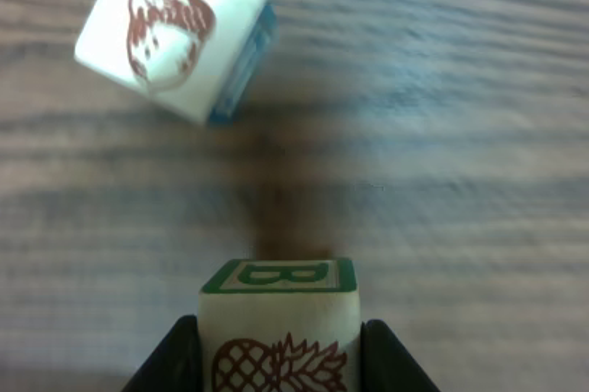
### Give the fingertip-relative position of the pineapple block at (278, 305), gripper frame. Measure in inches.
Left: 0.1 inches, up: 0.6 inches, back: 0.3 inches

